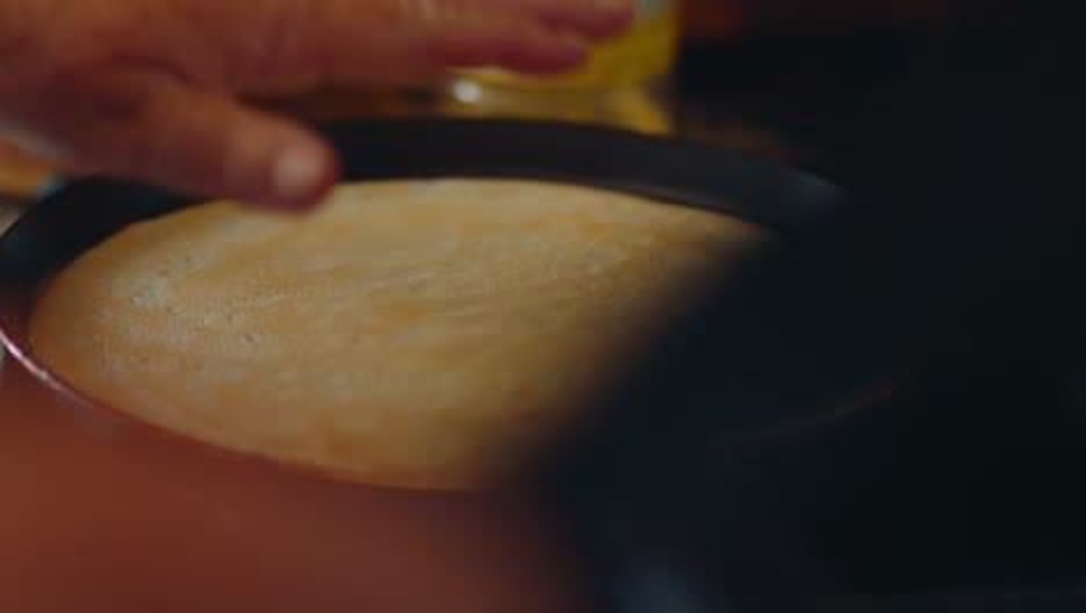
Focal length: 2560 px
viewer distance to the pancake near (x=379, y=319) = 70.3 centimeters
